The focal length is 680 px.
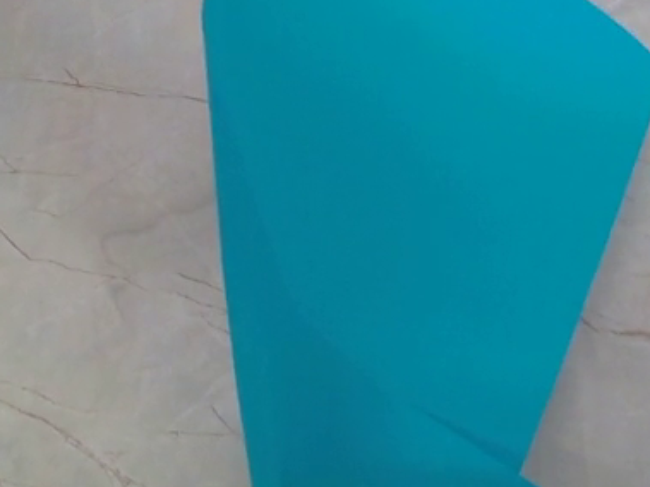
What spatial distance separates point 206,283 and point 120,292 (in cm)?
1.9

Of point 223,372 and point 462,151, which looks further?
point 462,151

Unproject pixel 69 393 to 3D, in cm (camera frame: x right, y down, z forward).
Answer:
(-5.4, 3.2, 13.7)

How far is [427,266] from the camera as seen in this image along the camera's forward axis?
150 mm

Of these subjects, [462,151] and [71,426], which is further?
[462,151]

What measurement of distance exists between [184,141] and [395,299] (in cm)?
6.5

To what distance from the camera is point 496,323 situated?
5.66 inches

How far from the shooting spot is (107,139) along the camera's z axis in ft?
0.548

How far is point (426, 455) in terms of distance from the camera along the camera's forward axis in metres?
0.133

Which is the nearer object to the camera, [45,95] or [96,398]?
[96,398]

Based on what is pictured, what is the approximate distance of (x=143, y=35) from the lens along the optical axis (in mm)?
183

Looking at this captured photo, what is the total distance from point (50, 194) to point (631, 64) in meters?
0.145

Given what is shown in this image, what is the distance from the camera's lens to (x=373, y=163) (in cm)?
16.2

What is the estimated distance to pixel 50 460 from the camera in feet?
0.430

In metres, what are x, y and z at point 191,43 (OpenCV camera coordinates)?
(-0.036, -0.053, 0.180)

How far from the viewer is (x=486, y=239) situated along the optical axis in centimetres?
15.2

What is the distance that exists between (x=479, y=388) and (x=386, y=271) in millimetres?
32

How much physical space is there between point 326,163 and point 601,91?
6.8cm

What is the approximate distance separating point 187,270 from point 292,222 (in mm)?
26

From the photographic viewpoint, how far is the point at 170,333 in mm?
143

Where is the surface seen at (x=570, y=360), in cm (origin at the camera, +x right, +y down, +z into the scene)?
(5.0, 2.4, 14.0)
